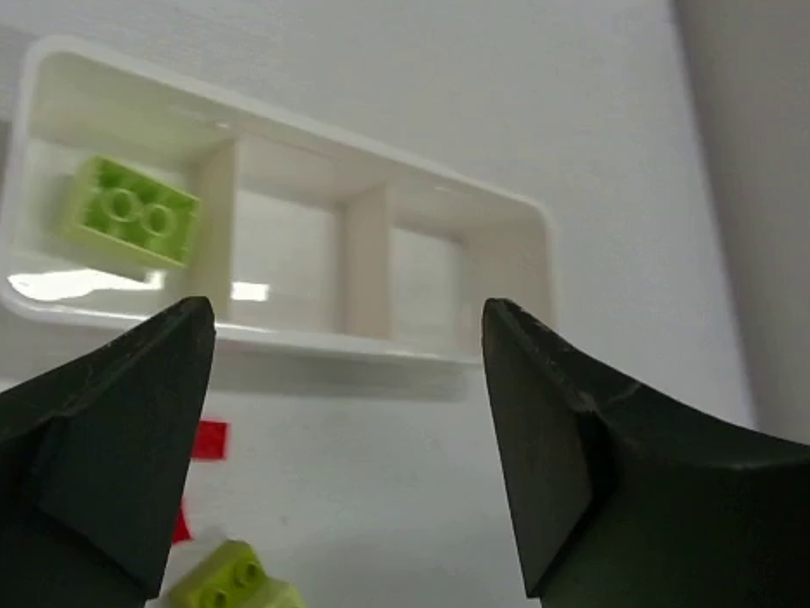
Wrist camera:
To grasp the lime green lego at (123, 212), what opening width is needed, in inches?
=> The span of the lime green lego at (123, 212) from edge to edge is 1.4 inches.
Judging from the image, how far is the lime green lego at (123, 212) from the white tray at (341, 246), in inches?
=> The lime green lego at (123, 212) and the white tray at (341, 246) sit about 4.9 inches from each other.
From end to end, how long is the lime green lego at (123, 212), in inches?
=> Lengthwise, the lime green lego at (123, 212) comes in at around 2.0 inches.
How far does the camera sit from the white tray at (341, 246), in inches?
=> From the viewpoint of this photo, the white tray at (341, 246) is 14.2 inches away.
